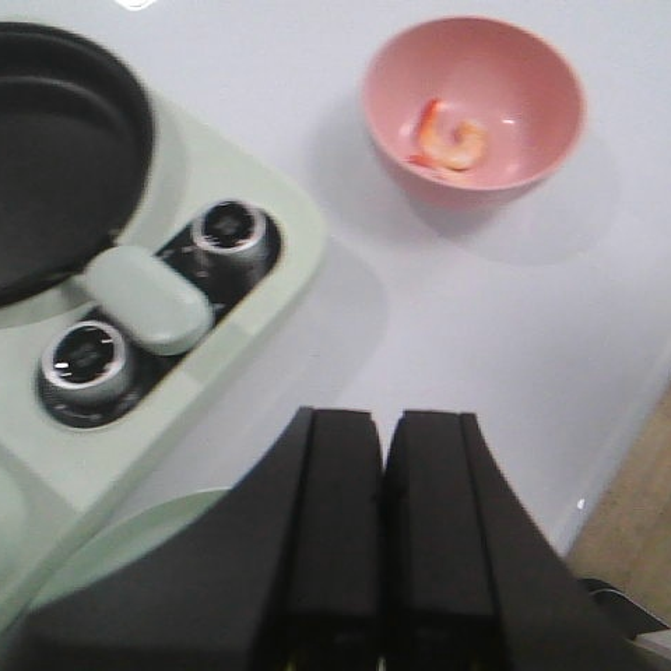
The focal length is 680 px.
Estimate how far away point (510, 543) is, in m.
0.081
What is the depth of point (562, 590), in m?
0.074
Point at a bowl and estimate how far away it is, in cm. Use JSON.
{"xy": [475, 105], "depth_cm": 45.9}
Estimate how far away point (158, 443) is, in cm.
30.5
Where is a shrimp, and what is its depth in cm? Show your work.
Location: (460, 153)
Edges: (419, 129), (485, 149)
Size in pixels = sqrt((485 - 419)^2 + (149 - 129)^2) = 69 px
True size ≈ 4.6 cm
Depth = focal length * true size / size in pixels = 680 * 4.6 / 69 = 45.3 cm
